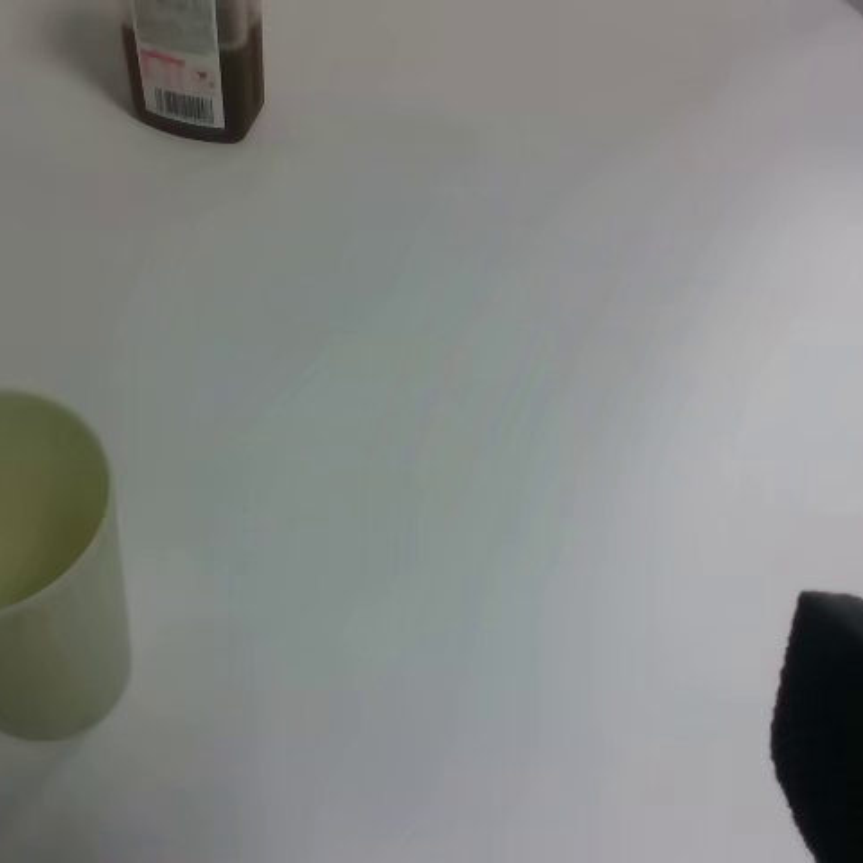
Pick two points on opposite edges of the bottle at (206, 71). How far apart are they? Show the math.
Actual size ≈ 6.2 cm
Edge pixels: (130, 71), (263, 71)
Apparent size = 263 - 130 = 133 px
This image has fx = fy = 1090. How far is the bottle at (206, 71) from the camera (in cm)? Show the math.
Distance from the camera = focal length * actual size / apparent size = 1090 * 6.2 / 133 = 50.8 cm
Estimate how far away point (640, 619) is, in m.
0.404
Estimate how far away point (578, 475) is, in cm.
44.0
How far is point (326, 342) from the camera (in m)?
0.474
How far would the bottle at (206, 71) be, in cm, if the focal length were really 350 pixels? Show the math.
Distance from the camera = focal length * actual size / apparent size = 350 * 6.2 / 133 = 16.3 cm
